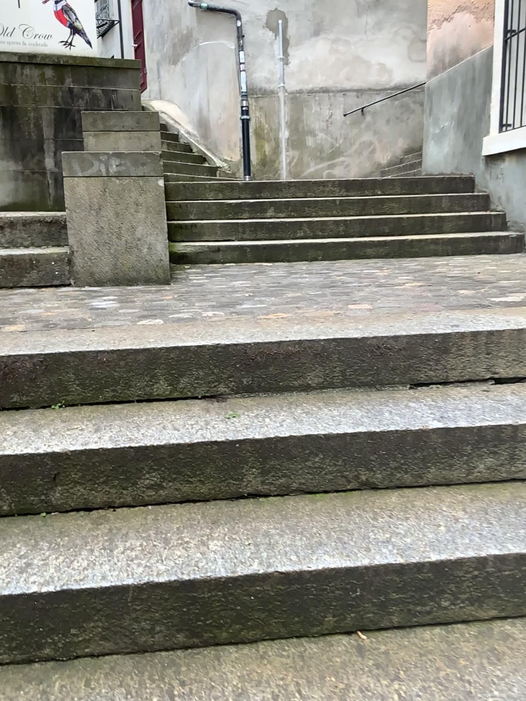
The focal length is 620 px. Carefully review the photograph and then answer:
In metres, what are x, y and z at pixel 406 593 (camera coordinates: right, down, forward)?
(0.31, 0.52, 1.31)

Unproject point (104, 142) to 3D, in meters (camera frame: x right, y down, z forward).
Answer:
(-0.85, -1.12, 3.30)

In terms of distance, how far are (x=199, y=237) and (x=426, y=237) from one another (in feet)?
5.67

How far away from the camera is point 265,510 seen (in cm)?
150

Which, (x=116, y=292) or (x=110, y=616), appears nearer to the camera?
(x=110, y=616)

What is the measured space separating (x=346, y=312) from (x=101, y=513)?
43.0 inches

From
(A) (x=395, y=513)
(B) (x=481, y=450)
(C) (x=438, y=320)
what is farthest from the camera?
(C) (x=438, y=320)

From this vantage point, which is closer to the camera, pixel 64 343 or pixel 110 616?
pixel 110 616

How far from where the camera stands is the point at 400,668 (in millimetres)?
1216

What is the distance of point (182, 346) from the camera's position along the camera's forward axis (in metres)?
1.77

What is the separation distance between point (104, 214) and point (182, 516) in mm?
2042

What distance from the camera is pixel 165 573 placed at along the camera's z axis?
1271 millimetres

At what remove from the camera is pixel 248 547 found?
4.41 ft

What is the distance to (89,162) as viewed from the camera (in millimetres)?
3067

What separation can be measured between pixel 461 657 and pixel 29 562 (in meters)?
0.92

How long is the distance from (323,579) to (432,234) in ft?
12.3

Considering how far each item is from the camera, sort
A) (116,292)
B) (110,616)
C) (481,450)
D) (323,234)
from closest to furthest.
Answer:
(110,616)
(481,450)
(116,292)
(323,234)

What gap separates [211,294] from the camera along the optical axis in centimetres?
268

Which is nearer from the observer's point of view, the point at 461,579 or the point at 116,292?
the point at 461,579

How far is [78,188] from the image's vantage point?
10.1 feet

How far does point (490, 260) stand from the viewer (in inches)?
147

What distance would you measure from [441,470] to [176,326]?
3.03 ft

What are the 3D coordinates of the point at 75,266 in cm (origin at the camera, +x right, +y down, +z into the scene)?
(-95, -43, 312)
